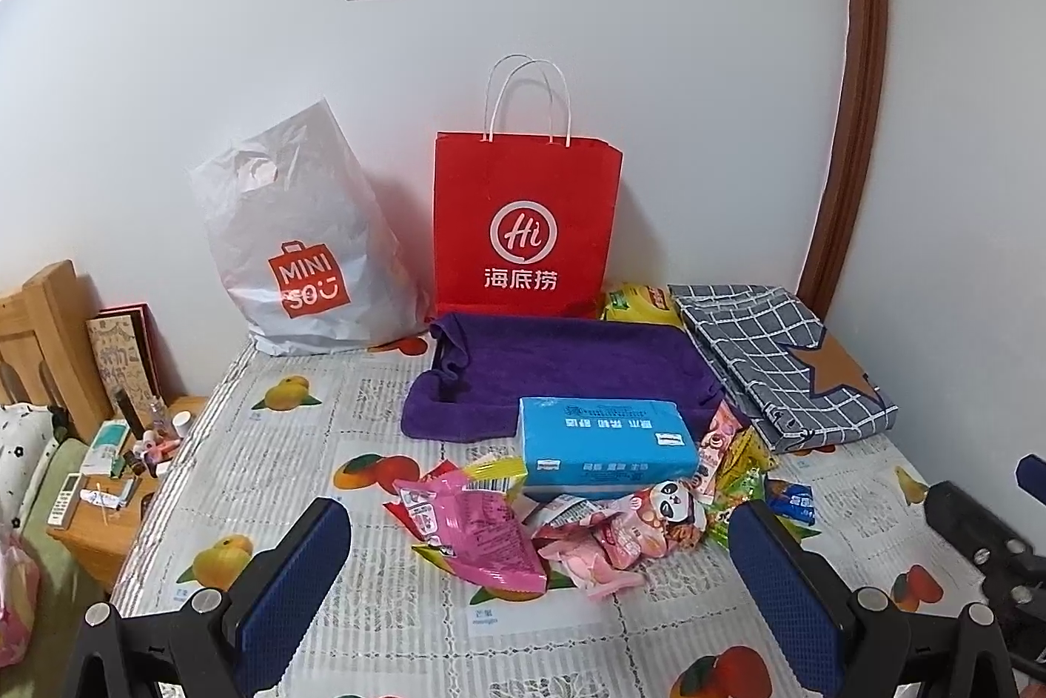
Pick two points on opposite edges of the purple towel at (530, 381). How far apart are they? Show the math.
True size: about 34.4 cm
Endpoints: (417, 376), (721, 390)
Size in the image = sqrt((721 - 417)^2 + (390 - 376)^2) = 304 px
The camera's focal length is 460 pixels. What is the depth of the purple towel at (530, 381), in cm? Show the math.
Depth = focal length * true size / size in the image = 460 * 34.4 / 304 = 52.1 cm
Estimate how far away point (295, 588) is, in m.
0.076
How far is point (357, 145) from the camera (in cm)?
54.9
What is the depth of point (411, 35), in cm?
47.4
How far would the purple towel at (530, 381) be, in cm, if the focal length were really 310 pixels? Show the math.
Depth = focal length * true size / size in the image = 310 * 34.4 / 304 = 35.1 cm
